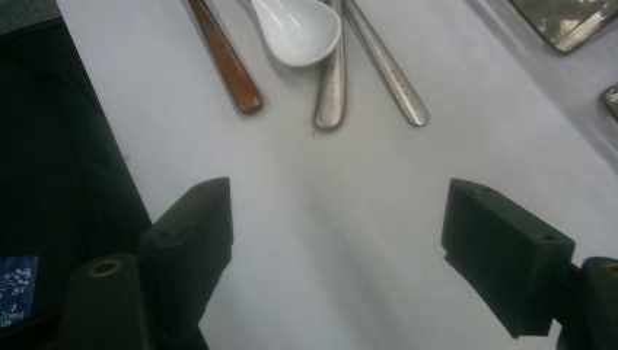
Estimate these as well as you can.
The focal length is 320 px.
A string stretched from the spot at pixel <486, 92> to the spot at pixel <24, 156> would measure 28.8 centimeters.
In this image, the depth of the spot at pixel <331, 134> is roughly 18.6 centimeters.
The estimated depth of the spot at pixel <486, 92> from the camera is 19.5 centimeters.
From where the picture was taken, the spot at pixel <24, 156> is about 19.4 centimeters away.
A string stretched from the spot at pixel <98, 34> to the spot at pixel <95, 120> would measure 5.8 centimeters.
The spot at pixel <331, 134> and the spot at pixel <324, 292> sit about 8.7 centimeters from each other.
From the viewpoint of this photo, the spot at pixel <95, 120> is 22.3 centimeters away.
